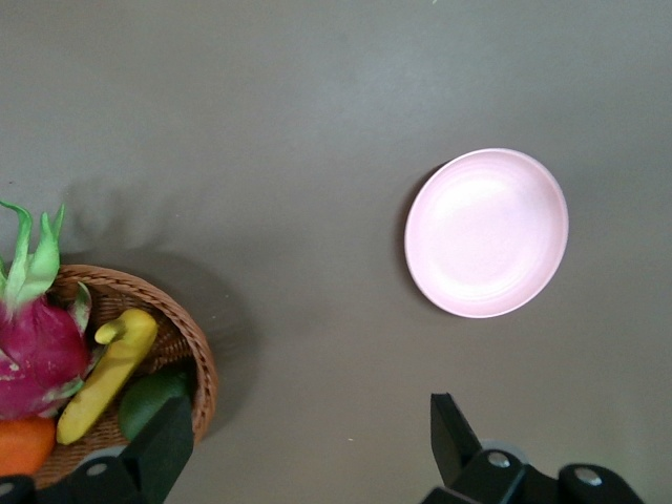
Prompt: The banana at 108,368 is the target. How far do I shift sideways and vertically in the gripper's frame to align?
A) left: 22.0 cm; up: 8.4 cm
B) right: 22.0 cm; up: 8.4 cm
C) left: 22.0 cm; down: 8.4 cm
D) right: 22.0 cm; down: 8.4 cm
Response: C

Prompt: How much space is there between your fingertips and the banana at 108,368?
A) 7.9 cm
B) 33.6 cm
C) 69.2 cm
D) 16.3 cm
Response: B

